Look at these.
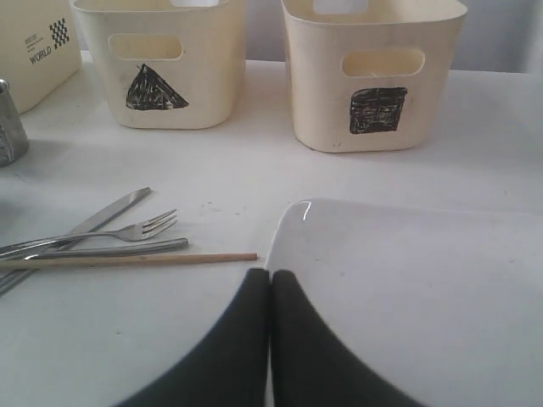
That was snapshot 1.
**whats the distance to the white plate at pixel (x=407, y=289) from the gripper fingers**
I'd put it at 23.8 cm.

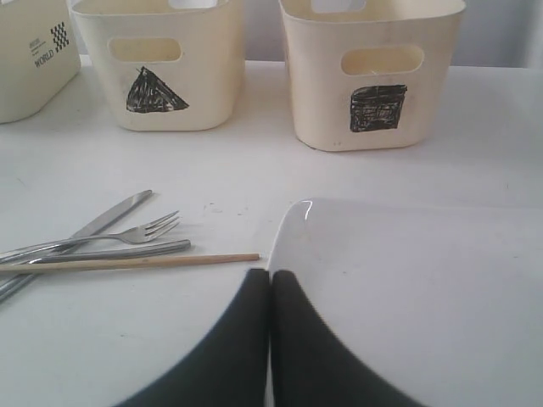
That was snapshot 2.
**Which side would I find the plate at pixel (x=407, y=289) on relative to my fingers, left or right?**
Confirmed: right.

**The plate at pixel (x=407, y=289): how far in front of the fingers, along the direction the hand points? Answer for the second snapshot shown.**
Around 17.5 cm forward.

